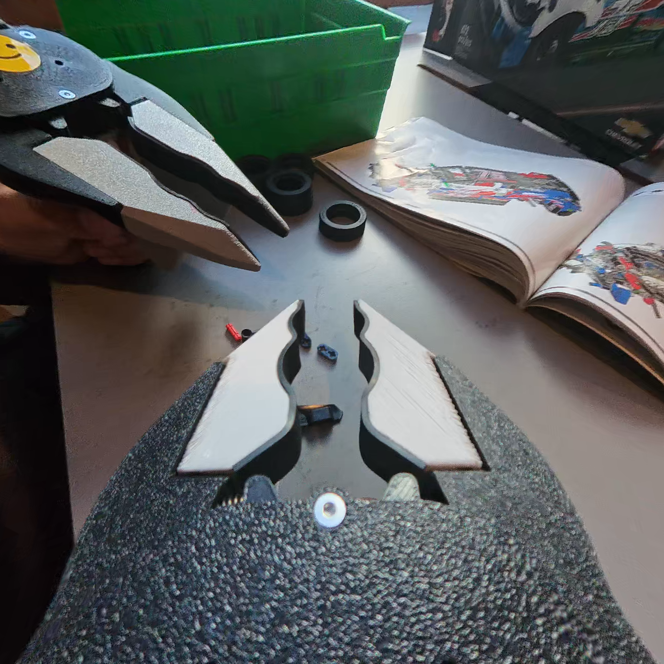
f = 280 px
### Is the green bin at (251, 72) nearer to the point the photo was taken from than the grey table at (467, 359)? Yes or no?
no

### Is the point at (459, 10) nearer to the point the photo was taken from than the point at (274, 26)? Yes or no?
no

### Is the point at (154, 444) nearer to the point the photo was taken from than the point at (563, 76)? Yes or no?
yes

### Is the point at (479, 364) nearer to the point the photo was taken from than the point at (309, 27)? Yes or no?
yes

